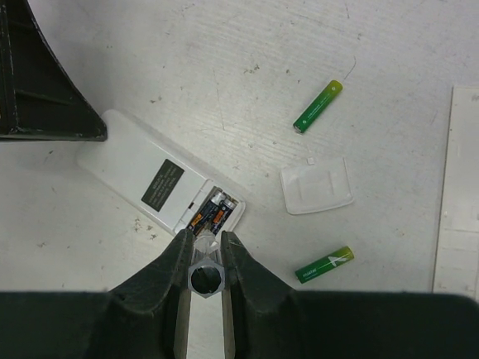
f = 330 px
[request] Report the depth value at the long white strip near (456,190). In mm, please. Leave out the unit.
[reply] 227
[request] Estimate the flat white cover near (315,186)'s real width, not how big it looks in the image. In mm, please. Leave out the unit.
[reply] 48
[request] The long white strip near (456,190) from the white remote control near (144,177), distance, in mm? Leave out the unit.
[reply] 224
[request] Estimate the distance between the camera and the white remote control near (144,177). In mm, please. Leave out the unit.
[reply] 244
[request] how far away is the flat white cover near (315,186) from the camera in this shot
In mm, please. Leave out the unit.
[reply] 241
